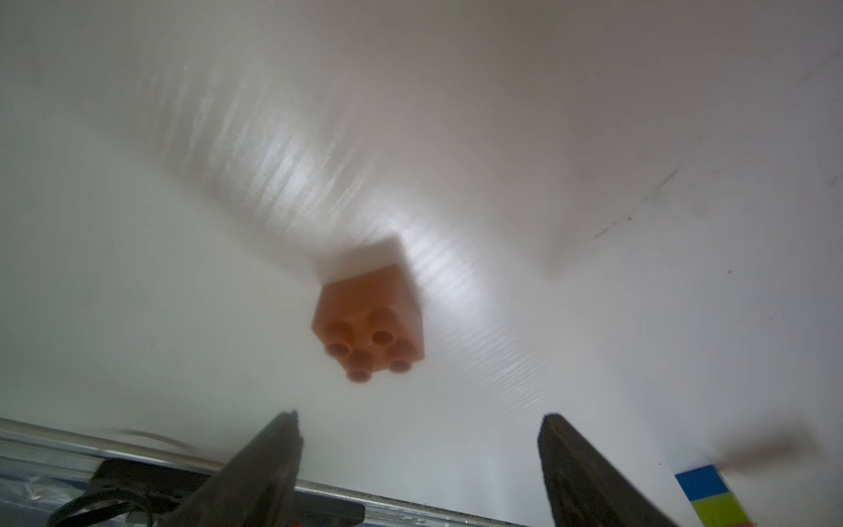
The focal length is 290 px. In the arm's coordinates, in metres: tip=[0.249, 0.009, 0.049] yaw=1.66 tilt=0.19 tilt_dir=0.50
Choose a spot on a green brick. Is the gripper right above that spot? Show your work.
Green brick: pixel (718, 511)
Spot straight below the gripper: (415, 370)
Error right in the image ≈ 0.255 m
Error up in the image ≈ -0.211 m
Image right, in the arm's axes = (cos(yaw), sin(yaw)) = (cos(1.66), sin(1.66)) = (-0.089, 0.996)
Image up, in the arm's axes = (-sin(yaw), cos(yaw)) = (-0.996, -0.089)
Move = error right × image right + error up × image up = 0.255 × (-0.089, 0.996) + (-0.211) × (-0.996, -0.089) = (0.187, 0.273) m
New position = tip + move = (0.249, 0.009) + (0.187, 0.273) = (0.436, 0.282) m
Distance to move = √(0.187² + 0.273²) = 0.331 m
Lined up (within 0.02 m)? 0.331 ≥ 0.02, so no
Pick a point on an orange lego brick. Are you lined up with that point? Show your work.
Orange lego brick: pixel (367, 319)
Spot straight below the gripper: (415, 370)
Error right in the image ≈ -0.016 m
Error up in the image ≈ 0.025 m
Image right, in the arm's axes = (cos(yaw), sin(yaw)) = (cos(1.66), sin(1.66)) = (-0.089, 0.996)
Image up, in the arm's axes = (-sin(yaw), cos(yaw)) = (-0.996, -0.089)
Move = error right × image right + error up × image up = -0.016 × (-0.089, 0.996) + 0.025 × (-0.996, -0.089) = (-0.023, -0.018) m
New position = tip + move = (0.249, 0.009) + (-0.023, -0.018) = (0.226, -0.009) m
Distance to move = √((-0.023)² + (-0.018)²) = 0.029 m
Lined up (within 0.02 m)? 0.029 ≥ 0.02, so no
